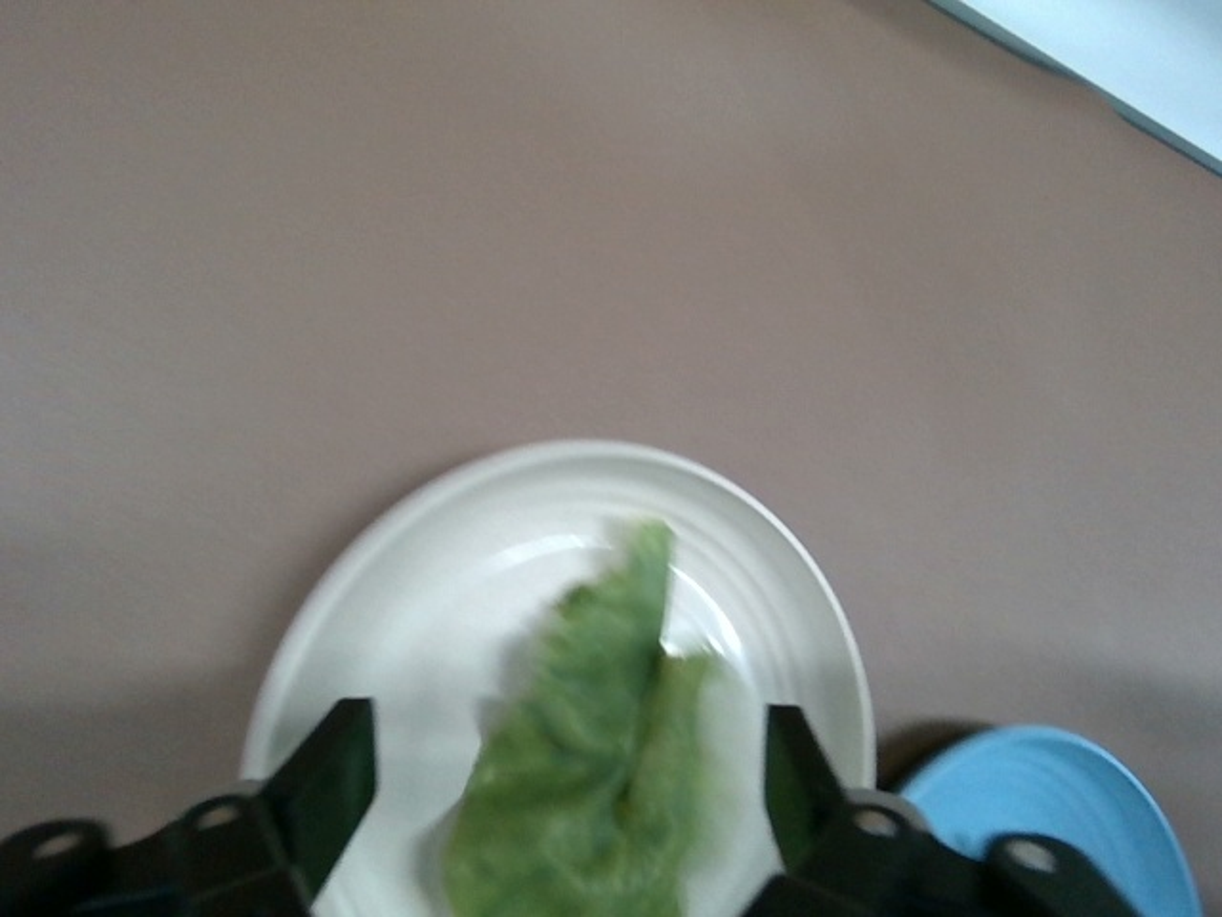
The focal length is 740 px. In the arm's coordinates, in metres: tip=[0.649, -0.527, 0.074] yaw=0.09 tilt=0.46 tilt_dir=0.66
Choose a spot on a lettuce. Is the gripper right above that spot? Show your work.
Lettuce: at (590, 765)
Going straight down, the gripper lands at: (499, 703)
Offset right in the image ≈ 0.026 m
Offset up in the image ≈ -0.019 m
Image right, in the arm's axes = (cos(yaw), sin(yaw)) = (cos(0.09), sin(0.09)) = (0.996, 0.090)
Image up, in the arm's axes = (-sin(yaw), cos(yaw)) = (-0.090, 0.996)
Move = offset right × image right + offset up × image up = 0.026 × (0.996, 0.090) + (-0.019) × (-0.090, 0.996) = (0.028, -0.017) m
New position = tip + move = (0.649, -0.527) + (0.028, -0.017) = (0.677, -0.544) m
Length of the move = √(0.028² + (-0.017)²) = 0.033 m
Lined up (within 0.02 m)? 0.033 ≥ 0.02, so no
